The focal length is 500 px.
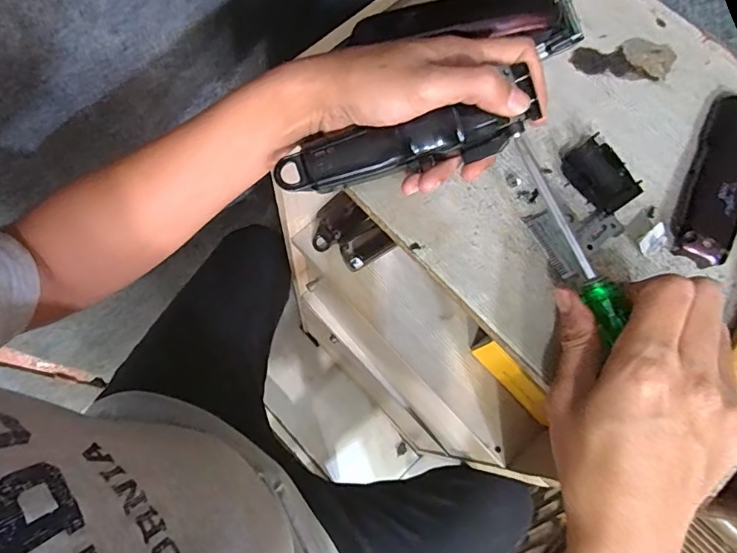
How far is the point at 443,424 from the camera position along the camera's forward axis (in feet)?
2.463

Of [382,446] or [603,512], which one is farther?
[382,446]

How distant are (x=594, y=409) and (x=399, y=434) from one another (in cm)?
92.0

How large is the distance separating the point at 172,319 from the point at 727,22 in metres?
0.673

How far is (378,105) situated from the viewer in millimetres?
302

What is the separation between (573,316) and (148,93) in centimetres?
49.2

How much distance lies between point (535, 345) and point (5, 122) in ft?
1.639

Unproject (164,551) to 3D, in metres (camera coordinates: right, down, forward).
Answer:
(-0.121, 0.163, 0.284)

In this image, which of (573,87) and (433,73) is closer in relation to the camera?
(433,73)

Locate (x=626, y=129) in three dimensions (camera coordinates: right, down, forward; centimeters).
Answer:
(19.1, -11.0, 39.2)

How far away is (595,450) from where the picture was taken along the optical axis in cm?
26.9

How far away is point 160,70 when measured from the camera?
532 millimetres

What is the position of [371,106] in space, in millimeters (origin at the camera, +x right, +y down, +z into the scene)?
(1, -103, 303)

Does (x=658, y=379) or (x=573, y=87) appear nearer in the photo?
(x=658, y=379)

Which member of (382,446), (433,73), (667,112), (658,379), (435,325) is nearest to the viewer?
(658,379)

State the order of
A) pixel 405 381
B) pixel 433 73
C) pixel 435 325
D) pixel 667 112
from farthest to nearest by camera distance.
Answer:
pixel 405 381, pixel 435 325, pixel 667 112, pixel 433 73

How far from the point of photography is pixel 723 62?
41.0 centimetres

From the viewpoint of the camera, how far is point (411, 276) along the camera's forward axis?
2.095 ft

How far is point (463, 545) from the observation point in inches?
24.16

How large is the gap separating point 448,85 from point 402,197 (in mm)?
90

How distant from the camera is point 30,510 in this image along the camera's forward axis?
0.217 m

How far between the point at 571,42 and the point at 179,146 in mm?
300

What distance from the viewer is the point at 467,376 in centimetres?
59.7
